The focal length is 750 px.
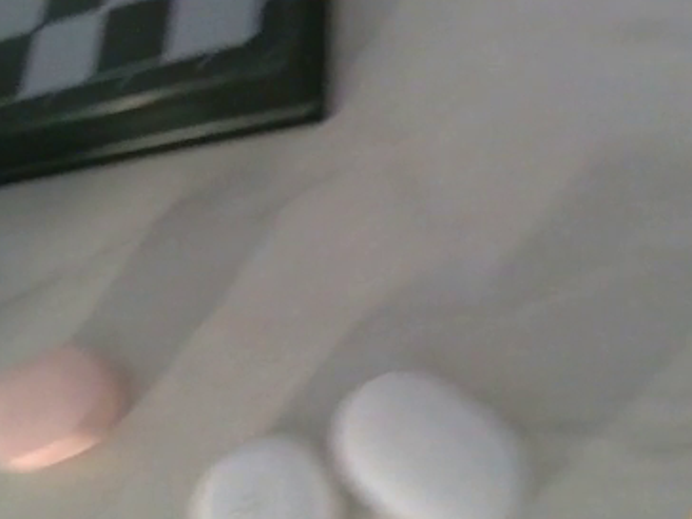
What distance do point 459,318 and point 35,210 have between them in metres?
0.222

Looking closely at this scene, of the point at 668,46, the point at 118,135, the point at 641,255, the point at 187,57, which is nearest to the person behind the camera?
the point at 641,255

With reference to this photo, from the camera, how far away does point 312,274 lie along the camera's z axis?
29.3 cm

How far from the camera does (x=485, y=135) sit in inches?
11.48

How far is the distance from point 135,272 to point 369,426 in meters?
0.142

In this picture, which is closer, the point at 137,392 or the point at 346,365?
the point at 346,365

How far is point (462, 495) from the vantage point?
21.7cm

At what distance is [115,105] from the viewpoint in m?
0.315

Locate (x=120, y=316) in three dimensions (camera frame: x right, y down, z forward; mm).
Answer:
(-97, 25, 316)

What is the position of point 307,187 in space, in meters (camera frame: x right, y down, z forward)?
(-0.017, -0.030, 0.311)

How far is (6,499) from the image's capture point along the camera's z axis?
29.9 cm

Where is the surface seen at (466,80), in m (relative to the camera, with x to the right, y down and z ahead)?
(0.048, -0.072, 0.305)

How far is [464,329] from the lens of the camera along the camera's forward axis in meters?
0.262

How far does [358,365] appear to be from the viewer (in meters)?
0.270

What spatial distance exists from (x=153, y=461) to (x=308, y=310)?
3.29 inches

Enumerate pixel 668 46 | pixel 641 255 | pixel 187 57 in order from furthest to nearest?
pixel 187 57
pixel 668 46
pixel 641 255

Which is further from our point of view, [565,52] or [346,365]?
[565,52]

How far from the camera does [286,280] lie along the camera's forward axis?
296mm

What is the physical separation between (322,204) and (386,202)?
0.090ft

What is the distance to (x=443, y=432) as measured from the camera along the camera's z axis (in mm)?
225

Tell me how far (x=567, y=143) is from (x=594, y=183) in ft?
0.064

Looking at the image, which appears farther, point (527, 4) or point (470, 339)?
point (527, 4)

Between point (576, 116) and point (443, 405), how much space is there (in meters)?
0.123
